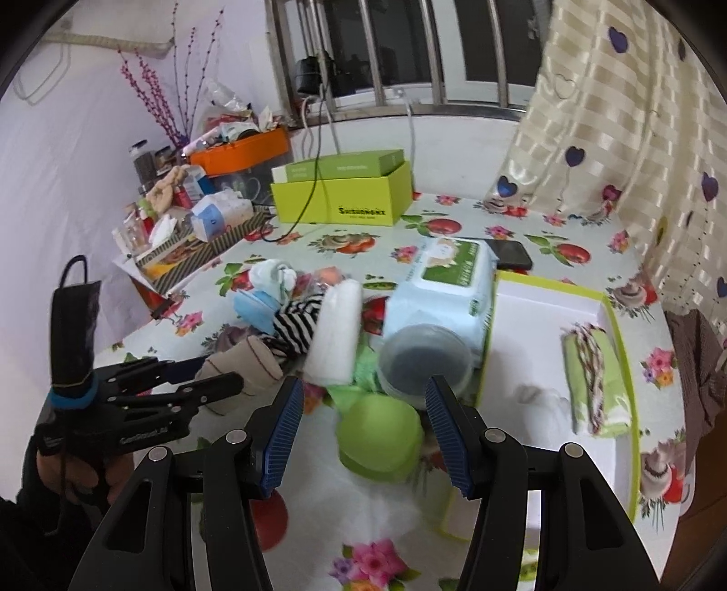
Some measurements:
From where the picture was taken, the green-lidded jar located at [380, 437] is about 0.15 meters away.
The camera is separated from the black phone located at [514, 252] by 0.37 meters.
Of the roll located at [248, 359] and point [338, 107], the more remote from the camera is point [338, 107].
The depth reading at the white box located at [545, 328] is 0.26 meters.
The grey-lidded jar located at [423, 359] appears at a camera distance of 0.21 meters.
